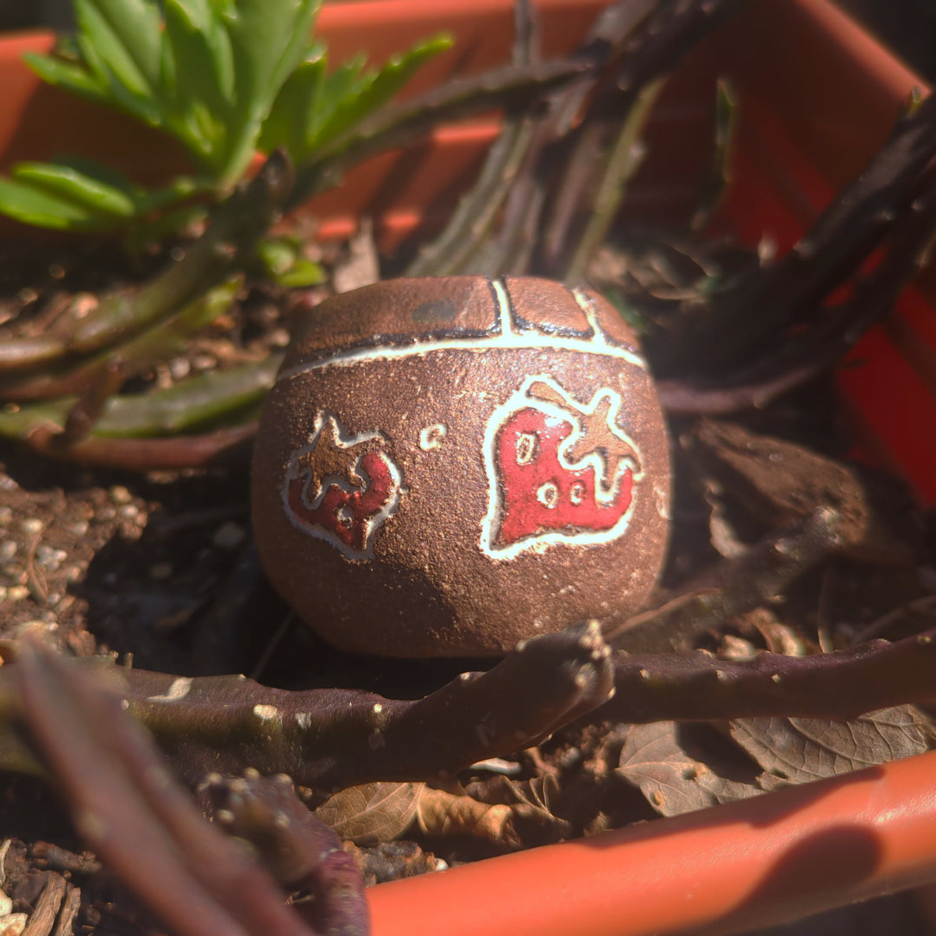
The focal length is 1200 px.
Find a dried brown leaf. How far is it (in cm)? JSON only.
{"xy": [831, 743], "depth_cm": 17.9}
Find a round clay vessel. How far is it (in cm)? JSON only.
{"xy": [461, 468], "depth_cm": 17.2}
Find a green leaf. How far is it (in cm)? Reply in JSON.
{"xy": [30, 202], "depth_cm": 23.4}
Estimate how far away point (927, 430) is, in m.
0.224
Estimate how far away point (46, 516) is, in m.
0.221
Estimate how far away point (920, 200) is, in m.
0.212
